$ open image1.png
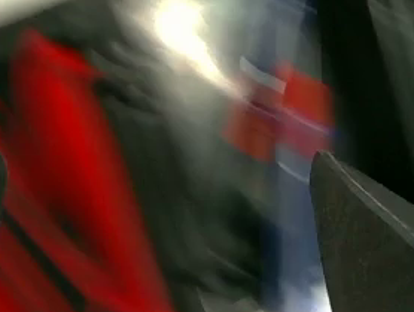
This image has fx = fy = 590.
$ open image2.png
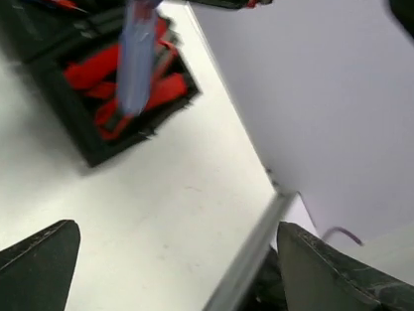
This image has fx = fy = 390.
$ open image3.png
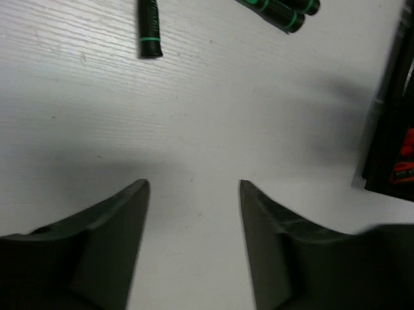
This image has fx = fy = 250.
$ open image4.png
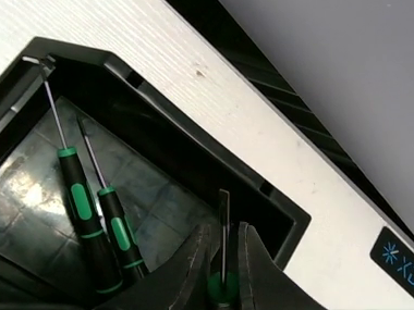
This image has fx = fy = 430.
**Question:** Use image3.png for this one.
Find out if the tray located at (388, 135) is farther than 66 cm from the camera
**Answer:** no

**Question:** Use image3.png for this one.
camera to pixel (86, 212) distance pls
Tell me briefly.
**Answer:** Somewhere near 9.4 cm.

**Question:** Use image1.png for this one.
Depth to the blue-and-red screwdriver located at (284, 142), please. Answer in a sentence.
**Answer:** The depth is 28.4 cm.

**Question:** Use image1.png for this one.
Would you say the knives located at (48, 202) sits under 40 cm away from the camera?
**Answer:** yes

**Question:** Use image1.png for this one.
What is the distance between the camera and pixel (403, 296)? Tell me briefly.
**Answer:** Depth: 9.5 cm.

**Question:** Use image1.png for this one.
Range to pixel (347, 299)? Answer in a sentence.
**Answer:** It's about 12.4 cm away.

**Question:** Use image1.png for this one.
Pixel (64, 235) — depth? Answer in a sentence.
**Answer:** I'd estimate 25.3 cm.

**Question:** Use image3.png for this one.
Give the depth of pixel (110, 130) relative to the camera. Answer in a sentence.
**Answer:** It's roughly 21.9 cm from the lens.

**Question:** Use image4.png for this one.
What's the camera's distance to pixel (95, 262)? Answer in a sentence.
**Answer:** The camera is 24.5 cm from pixel (95, 262).

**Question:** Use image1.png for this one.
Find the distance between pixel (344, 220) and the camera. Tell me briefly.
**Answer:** Maybe 12.5 cm.

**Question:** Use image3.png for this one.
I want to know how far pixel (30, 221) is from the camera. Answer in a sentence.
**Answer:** It's about 21.1 cm away.

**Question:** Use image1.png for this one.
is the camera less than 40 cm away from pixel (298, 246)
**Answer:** yes

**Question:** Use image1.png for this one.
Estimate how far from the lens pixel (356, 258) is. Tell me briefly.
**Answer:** Looks like 11.8 cm.

